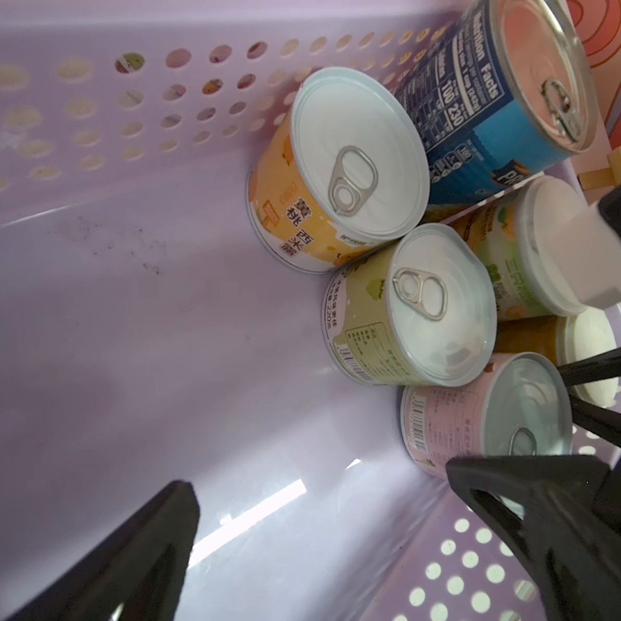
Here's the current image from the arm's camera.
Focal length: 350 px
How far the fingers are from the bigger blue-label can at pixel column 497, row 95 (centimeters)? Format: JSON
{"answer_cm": 15}
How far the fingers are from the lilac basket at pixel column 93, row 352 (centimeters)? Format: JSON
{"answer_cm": 12}
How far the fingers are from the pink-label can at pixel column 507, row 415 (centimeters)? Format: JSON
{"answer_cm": 11}
